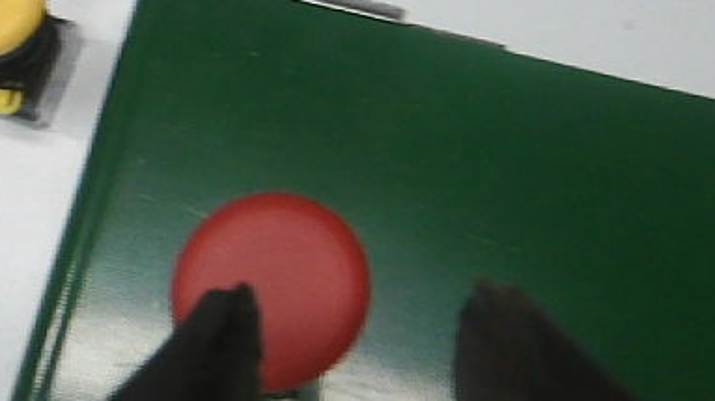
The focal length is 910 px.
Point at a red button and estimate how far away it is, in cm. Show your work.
Pixel: (279, 243)
Edges: (202, 224), (351, 342)
Size in pixels = √((351 - 202)² + (342 - 224)²) = 190 px
Physical size ≈ 3.8 cm
Distance from the camera = focal length × physical size / size in pixels = 910 × 3.8 / 190 = 18.2 cm
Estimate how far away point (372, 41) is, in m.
0.268
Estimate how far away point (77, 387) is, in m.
0.233
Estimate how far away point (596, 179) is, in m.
0.267
